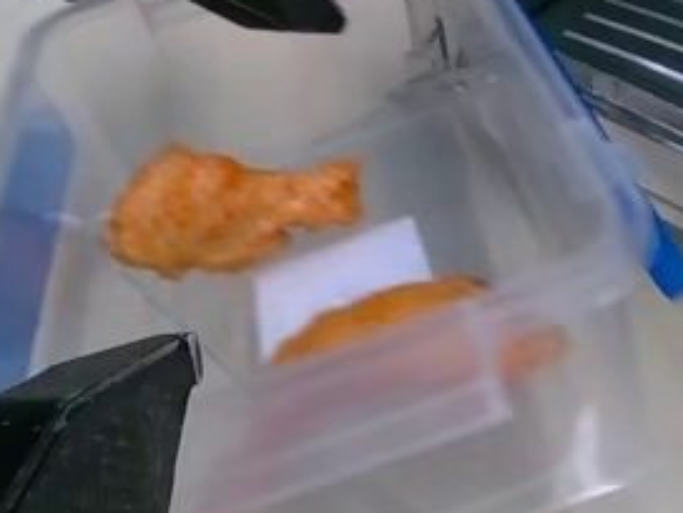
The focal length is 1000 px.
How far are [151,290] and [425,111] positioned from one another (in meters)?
0.115

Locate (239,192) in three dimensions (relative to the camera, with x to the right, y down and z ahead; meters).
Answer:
(-0.029, -0.019, 0.298)

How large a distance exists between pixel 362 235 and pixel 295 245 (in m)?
0.022

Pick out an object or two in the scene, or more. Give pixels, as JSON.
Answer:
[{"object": "container", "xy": [312, 335]}]

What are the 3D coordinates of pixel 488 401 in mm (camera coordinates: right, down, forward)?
(27, 27, 183)

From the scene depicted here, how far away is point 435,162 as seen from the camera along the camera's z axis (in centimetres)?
34.3

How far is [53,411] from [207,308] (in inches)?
9.96

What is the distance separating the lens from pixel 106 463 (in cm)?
8.3

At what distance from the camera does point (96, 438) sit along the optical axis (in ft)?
0.267

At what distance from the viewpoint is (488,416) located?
0.600 feet

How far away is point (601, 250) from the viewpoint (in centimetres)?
18.3

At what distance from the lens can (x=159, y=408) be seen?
0.095 metres

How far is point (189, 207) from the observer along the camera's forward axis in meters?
0.294

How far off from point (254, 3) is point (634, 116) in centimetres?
12.9

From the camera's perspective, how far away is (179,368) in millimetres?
100

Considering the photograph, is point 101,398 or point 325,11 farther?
point 325,11
